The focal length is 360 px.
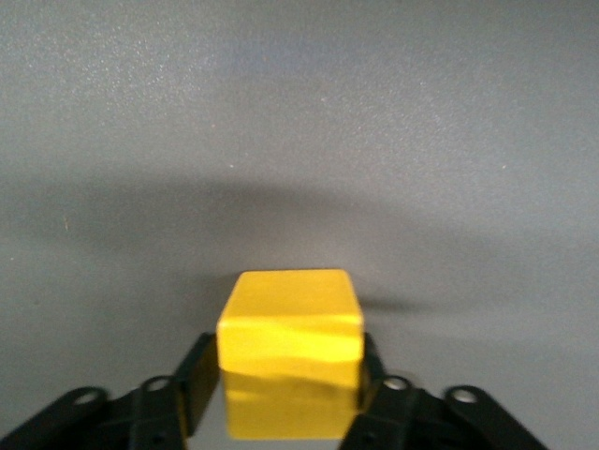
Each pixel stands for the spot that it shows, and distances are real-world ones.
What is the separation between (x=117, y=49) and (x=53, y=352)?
0.14 m

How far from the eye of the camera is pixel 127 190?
0.16 m

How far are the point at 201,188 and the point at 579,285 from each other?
18.2 cm

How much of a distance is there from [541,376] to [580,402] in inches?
1.04

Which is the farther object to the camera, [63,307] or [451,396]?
[63,307]

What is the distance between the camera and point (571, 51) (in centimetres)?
14.9

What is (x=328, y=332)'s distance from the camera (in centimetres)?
12.2

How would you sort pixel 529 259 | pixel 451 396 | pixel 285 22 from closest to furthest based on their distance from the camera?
pixel 451 396 → pixel 285 22 → pixel 529 259

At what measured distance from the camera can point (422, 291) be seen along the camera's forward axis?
169mm

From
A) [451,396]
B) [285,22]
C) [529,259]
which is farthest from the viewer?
[529,259]

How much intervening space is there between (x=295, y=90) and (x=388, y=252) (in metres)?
0.08

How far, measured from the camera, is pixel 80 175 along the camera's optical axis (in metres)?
0.16

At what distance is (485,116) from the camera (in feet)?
0.51

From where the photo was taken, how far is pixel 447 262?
16.7cm

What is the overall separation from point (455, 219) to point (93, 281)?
16.8 cm

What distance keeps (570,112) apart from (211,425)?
0.22m

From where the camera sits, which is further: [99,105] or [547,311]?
[547,311]

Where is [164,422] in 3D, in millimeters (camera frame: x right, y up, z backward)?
(-34, -49, -89)

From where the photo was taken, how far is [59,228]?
0.16 m

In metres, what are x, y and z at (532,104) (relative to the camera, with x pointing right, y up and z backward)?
(0.098, 0.052, -0.153)

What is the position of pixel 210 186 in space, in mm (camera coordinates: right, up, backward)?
(-40, 18, -158)

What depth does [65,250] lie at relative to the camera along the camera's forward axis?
0.16 metres

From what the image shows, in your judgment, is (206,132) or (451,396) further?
(206,132)
